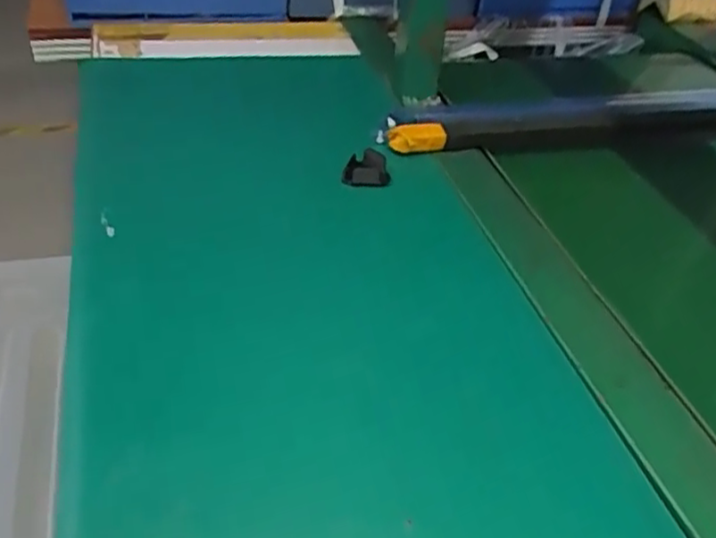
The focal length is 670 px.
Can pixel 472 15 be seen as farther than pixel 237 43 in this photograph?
Yes

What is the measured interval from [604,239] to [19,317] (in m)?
0.81

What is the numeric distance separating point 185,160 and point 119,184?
11.9cm

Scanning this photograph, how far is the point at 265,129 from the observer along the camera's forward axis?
0.93 metres

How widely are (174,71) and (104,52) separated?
0.246ft

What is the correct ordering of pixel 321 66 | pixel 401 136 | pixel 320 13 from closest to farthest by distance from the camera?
pixel 401 136 → pixel 321 66 → pixel 320 13

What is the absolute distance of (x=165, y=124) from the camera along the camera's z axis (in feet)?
2.85

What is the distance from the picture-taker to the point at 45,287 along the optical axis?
0.95m

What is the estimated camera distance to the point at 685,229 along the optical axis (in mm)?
648

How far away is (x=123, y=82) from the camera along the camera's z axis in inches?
30.02

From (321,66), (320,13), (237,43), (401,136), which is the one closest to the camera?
(401,136)

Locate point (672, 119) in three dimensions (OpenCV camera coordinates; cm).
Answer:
(31.7, -15.1, 67.5)

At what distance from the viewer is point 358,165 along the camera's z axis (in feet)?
1.88

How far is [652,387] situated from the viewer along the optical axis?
1.373 feet

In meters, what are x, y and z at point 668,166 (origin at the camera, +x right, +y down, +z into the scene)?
(0.325, -0.107, 0.701)

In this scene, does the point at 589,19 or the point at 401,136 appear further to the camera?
the point at 589,19

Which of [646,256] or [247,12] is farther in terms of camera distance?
[247,12]

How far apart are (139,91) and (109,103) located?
0.212 feet

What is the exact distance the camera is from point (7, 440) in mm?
1012

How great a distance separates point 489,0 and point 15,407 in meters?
0.90

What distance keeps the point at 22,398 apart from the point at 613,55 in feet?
3.22

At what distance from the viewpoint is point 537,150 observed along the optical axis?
64.9cm

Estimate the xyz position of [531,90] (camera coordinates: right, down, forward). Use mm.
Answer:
(234, -240, 903)
